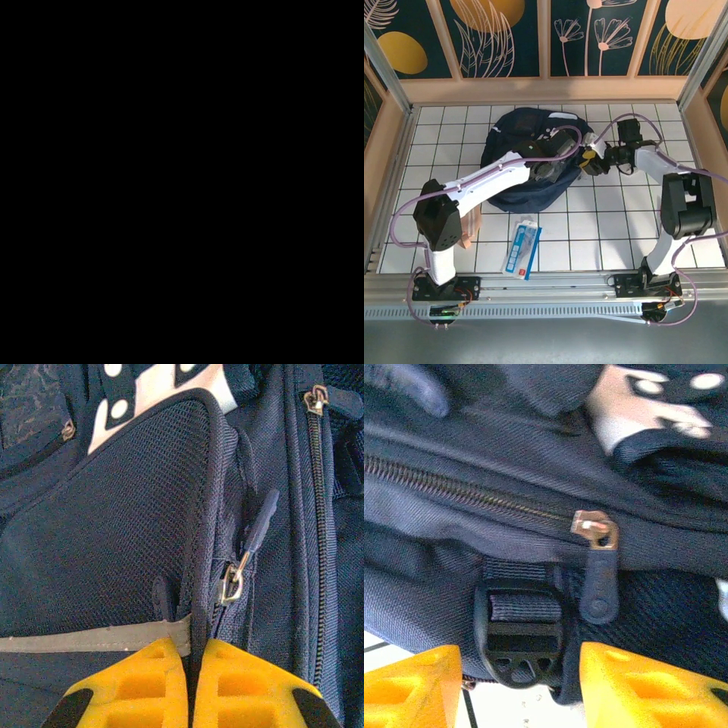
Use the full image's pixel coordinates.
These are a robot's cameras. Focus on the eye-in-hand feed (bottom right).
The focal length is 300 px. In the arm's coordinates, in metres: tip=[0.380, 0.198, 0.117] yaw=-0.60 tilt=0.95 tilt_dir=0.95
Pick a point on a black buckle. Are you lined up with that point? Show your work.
Black buckle: pixel (519, 629)
Where the gripper would land if lowered straight down: (518, 665)
Offset right in the picture ≈ 0.001 m
Offset up in the picture ≈ 0.011 m
Picture right, in the arm's axes = (cos(yaw), sin(yaw)) = (cos(-0.60), sin(-0.60)) = (0.825, -0.565)
Picture up, in the arm's axes = (-sin(yaw), cos(yaw)) = (0.565, 0.825)
Move = offset right × picture right + offset up × picture up = 0.001 × (0.825, -0.565) + 0.011 × (0.565, 0.825) = (0.007, 0.009) m
Target = tip + move = (0.380, 0.198) + (0.007, 0.009) = (0.387, 0.207) m
Distance to move = √(0.007² + 0.009²) = 0.011 m
Lined up (within 0.02 m)? 0.011 < 0.02, so yes
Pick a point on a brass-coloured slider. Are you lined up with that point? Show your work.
Brass-coloured slider: pixel (598, 532)
Where the gripper would land if lowered straight down: (518, 665)
Offset right in the picture ≈ 0.029 m
Offset up in the picture ≈ 0.041 m
Picture right, in the arm's axes = (cos(yaw), sin(yaw)) = (cos(-0.60), sin(-0.60)) = (0.825, -0.565)
Picture up, in the arm's axes = (-sin(yaw), cos(yaw)) = (0.565, 0.825)
Move = offset right × picture right + offset up × picture up = 0.029 × (0.825, -0.565) + 0.041 × (0.565, 0.825) = (0.047, 0.017) m
Target = tip + move = (0.380, 0.198) + (0.047, 0.017) = (0.427, 0.215) m
Distance to move = √(0.047² + 0.017²) = 0.050 m
Lined up (within 0.02 m)? 0.050 ≥ 0.02, so no
